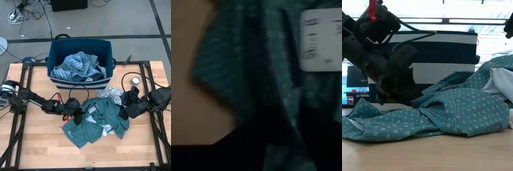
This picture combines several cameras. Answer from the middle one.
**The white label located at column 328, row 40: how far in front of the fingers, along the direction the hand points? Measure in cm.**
1.4 cm

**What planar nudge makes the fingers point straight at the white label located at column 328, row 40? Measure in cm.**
right: 2.8 cm and up: 4.9 cm

